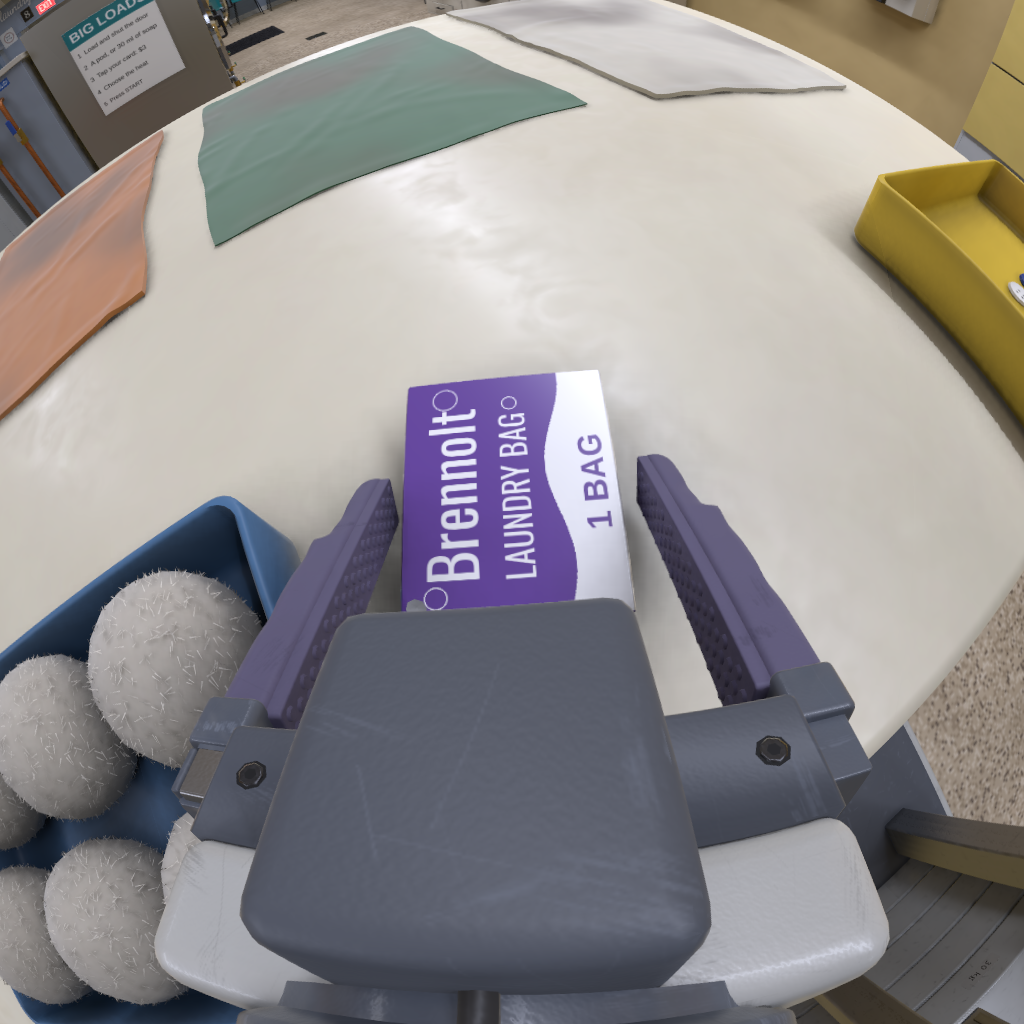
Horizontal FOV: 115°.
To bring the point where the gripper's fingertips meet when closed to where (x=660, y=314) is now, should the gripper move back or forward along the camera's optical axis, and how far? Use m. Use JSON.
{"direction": "forward", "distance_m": 0.051}

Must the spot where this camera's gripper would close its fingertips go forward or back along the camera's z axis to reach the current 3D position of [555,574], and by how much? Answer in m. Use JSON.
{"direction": "back", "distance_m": 0.023}

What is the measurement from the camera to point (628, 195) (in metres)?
0.258

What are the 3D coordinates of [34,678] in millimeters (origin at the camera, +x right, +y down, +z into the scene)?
(-166, 58, 116)

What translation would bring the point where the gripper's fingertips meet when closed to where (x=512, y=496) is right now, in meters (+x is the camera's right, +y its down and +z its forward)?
(-0.001, 0.003, -0.013)

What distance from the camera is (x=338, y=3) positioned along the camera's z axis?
3.982 metres

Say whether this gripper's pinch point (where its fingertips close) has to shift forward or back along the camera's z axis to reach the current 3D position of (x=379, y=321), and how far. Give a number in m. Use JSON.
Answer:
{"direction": "forward", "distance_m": 0.062}

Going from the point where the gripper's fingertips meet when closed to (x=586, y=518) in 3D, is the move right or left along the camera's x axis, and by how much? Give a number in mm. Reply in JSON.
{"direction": "right", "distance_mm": 21}

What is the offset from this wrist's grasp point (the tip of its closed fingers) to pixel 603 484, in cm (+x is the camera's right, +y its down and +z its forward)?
(2.7, -0.1, -1.4)

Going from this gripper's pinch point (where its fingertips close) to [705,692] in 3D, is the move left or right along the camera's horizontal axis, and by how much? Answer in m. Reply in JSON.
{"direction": "right", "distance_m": 0.065}

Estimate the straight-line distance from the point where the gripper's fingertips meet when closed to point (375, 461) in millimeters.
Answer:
66

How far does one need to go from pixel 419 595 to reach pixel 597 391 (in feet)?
0.290

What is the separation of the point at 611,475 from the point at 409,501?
63mm

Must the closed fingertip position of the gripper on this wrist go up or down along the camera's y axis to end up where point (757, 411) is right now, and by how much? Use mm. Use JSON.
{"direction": "up", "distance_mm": 35}

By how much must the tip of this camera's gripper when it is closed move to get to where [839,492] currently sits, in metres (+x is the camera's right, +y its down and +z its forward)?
(0.134, 0.000, 0.012)

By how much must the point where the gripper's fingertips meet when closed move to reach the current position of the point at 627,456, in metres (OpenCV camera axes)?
(0.044, -0.014, 0.025)

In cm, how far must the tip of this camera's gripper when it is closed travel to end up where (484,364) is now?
7.4

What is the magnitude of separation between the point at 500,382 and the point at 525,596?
74 millimetres

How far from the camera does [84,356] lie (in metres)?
0.256

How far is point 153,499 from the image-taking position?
0.205 meters
